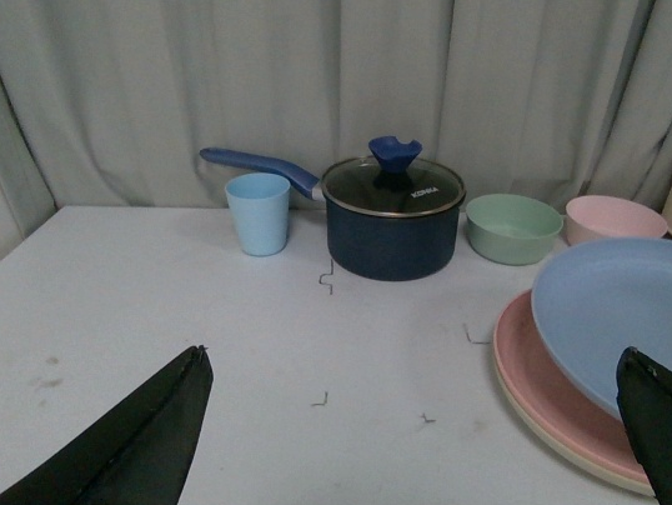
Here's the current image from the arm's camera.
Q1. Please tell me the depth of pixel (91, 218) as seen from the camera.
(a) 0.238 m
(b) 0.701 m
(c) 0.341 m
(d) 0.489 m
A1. b

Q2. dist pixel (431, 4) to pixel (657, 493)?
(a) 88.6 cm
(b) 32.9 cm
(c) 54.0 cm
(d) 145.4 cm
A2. c

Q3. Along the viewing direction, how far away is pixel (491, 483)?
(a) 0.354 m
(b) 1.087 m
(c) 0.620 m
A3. a

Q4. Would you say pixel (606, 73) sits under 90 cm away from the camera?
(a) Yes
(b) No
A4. a

